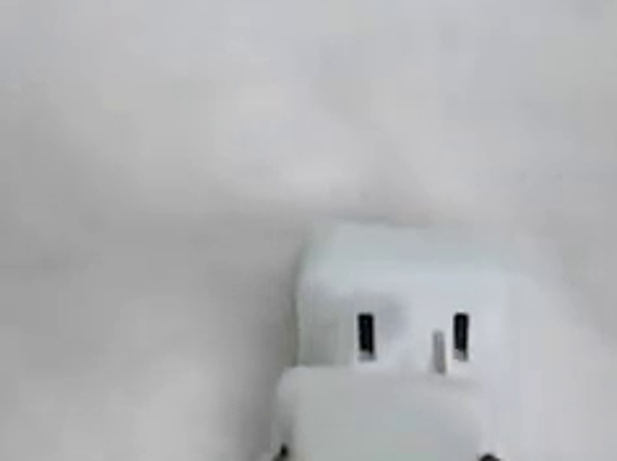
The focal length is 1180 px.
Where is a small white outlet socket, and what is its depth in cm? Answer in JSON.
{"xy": [391, 300], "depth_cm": 15.5}
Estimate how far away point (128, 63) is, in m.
0.16
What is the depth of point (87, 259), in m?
0.17
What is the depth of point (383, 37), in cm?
15.5
